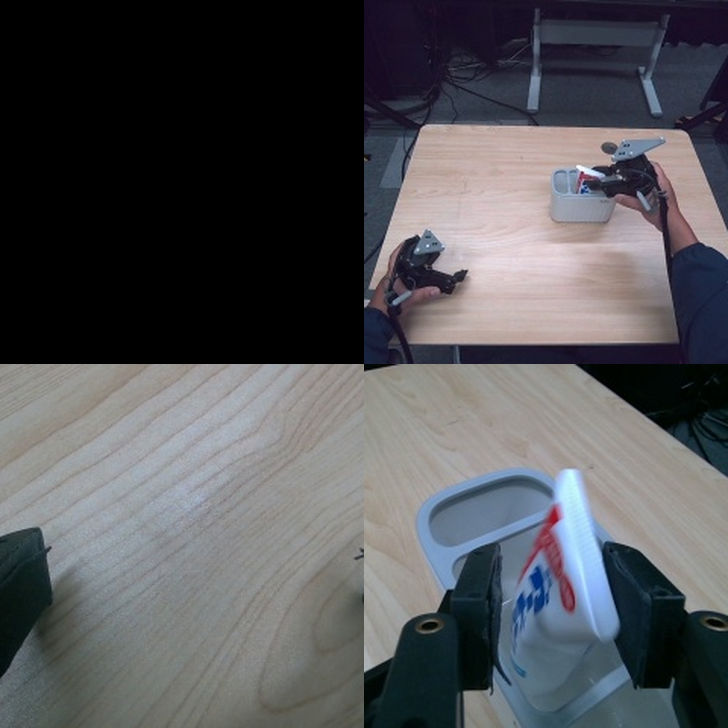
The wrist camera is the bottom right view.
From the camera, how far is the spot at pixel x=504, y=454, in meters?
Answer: 0.359 m.
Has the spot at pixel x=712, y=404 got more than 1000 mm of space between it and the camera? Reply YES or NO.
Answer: YES.
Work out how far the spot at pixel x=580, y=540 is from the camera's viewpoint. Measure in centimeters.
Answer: 7.9 cm.
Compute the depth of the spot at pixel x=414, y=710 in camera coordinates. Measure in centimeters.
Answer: 4.7 cm.
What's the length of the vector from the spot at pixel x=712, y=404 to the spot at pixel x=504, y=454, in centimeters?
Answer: 176.8 cm.
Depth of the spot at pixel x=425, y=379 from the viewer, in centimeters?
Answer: 42.9 cm.
